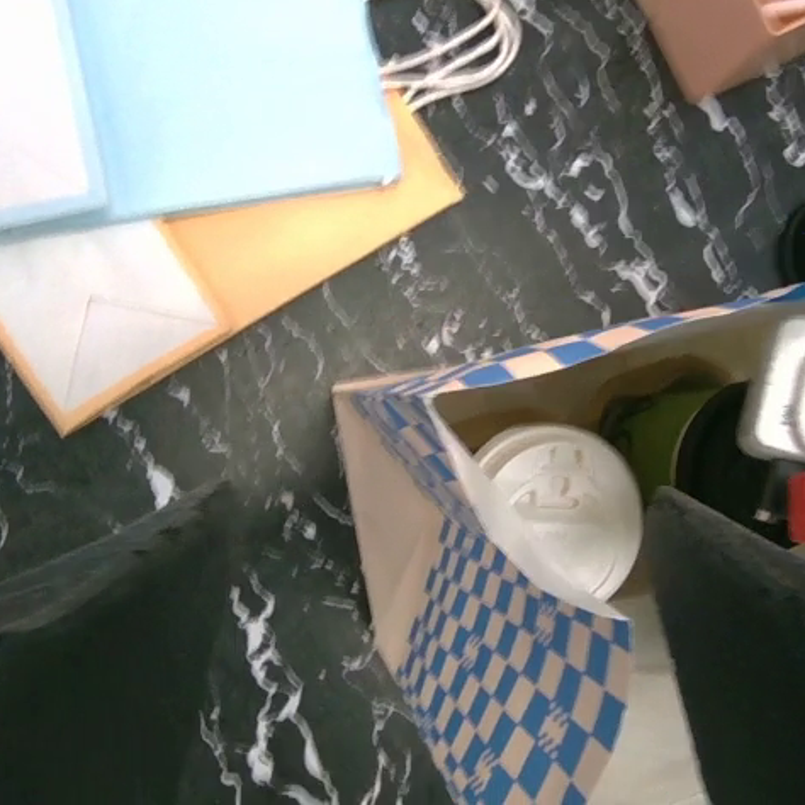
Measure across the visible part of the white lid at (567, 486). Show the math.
Actual span ≈ 8.3 cm
Opposite edges: (528, 424), (624, 576)
Apparent span = √((624 - 528)² + (576 - 424)²) = 180 px
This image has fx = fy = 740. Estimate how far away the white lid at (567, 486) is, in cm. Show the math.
Depth = focal length × actual span / apparent span = 740 × 8.3 / 180 = 34.1 cm
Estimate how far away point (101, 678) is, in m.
0.09
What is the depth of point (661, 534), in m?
0.14
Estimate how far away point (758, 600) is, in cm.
9.3
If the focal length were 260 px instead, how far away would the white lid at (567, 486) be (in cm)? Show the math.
Depth = focal length × actual span / apparent span = 260 × 8.3 / 180 = 12.0 cm
